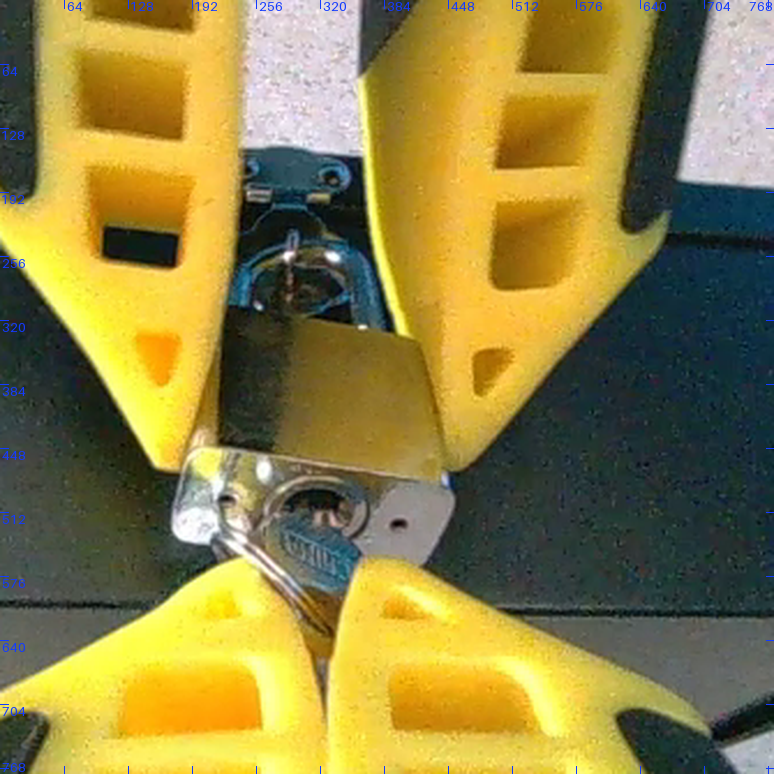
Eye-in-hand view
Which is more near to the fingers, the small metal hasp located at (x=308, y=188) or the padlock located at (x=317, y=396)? The padlock
